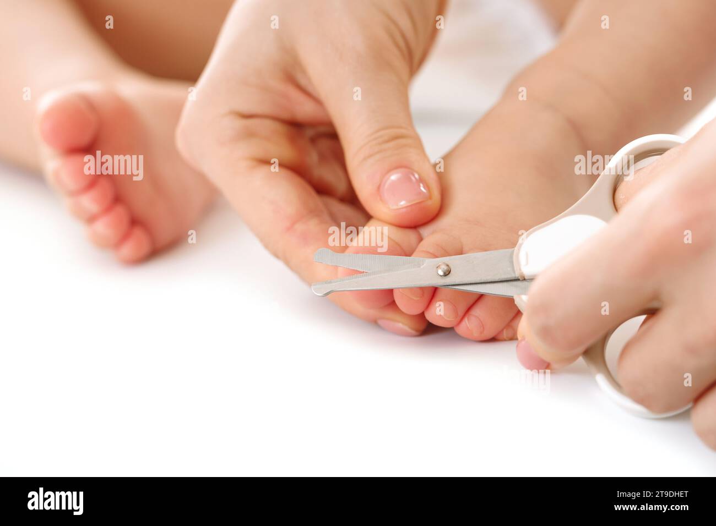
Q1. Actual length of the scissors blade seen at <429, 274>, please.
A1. 4.7 centimeters

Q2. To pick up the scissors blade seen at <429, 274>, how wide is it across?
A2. 0.6 centimeters

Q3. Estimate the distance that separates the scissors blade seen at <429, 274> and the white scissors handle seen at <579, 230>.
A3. 3.6 centimeters

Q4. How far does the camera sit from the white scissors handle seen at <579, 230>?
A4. 25.0 centimeters

